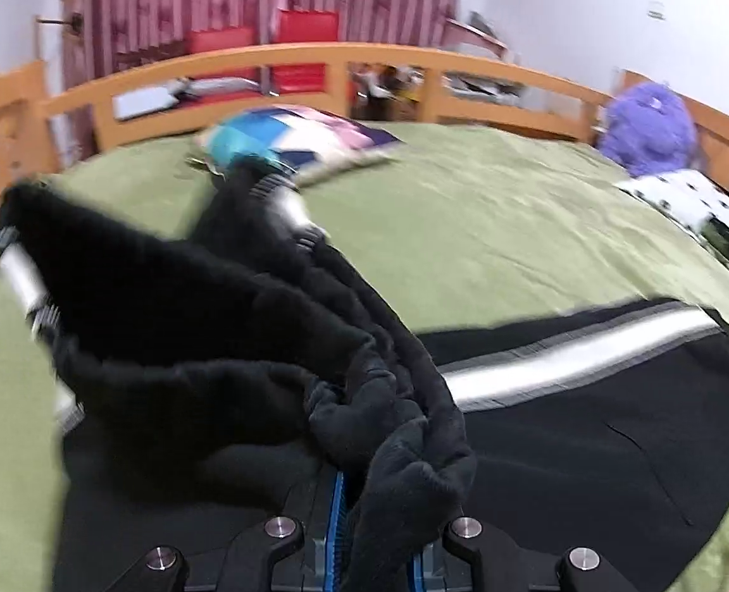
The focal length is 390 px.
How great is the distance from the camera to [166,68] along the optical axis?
0.815 m

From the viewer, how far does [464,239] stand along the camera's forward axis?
0.544 meters

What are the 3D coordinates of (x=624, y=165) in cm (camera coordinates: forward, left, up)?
(112.8, -92.3, 51.1)

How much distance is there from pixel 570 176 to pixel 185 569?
111.7cm

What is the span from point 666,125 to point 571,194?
0.653m

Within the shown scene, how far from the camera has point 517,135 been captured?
1200 mm

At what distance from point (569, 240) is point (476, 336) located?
367mm

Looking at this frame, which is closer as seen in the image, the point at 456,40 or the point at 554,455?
the point at 554,455

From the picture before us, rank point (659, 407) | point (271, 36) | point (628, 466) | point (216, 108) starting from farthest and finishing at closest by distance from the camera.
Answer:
point (271, 36) > point (216, 108) > point (659, 407) > point (628, 466)

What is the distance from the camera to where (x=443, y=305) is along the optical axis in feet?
1.352

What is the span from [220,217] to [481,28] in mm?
2381

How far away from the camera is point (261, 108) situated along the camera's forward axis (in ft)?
2.550

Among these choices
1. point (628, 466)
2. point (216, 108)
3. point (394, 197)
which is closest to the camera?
point (628, 466)

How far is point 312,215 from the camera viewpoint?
22.68 inches

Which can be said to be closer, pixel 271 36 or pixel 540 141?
pixel 540 141

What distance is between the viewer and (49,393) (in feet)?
0.924

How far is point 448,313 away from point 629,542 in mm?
280

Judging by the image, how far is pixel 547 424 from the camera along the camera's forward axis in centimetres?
26.5

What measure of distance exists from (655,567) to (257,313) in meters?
0.296

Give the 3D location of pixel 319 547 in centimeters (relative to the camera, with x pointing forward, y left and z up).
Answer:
(6.4, 0.9, -4.8)

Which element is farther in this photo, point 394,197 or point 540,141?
point 540,141

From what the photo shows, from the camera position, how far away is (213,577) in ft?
0.182

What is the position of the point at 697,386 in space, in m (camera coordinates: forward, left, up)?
(0.286, -0.346, -0.077)
